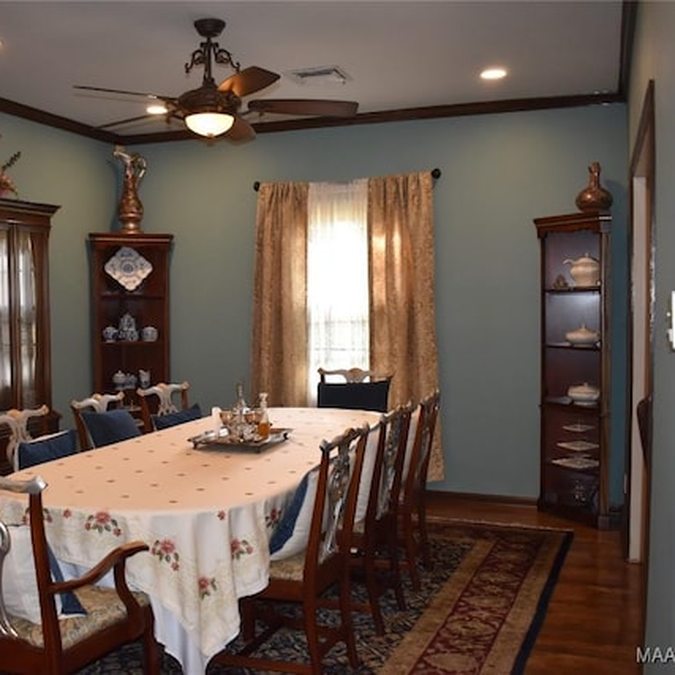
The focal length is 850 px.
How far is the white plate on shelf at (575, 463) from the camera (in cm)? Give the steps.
Opposite edges: (551, 462), (599, 462)
Actual size ≈ 31.2 cm
Size in the image = 599 - 551 = 48 px
Distance = focal length · actual size / size in the image = 850 · 31.2 / 48 = 552.5 cm
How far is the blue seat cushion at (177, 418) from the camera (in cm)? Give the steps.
Opposite edges: (152, 423), (201, 410)
Actual size ≈ 27.3 cm
Size in the image = √((201 - 152)² + (423 - 410)²) = 51 px
Distance = focal length · actual size / size in the image = 850 · 27.3 / 51 = 455.0 cm
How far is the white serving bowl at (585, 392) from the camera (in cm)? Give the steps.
Opposite edges: (567, 392), (600, 392)
Actual size ≈ 20.9 cm
Size in the image = 600 - 567 = 33 px
Distance = focal length · actual size / size in the image = 850 · 20.9 / 33 = 538.3 cm
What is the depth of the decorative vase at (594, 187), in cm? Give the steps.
Opposite edges: (593, 161), (593, 213)
Actual size ≈ 31.7 cm
Size in the image = 213 - 161 = 52 px
Distance = focal length · actual size / size in the image = 850 · 31.7 / 52 = 518.2 cm
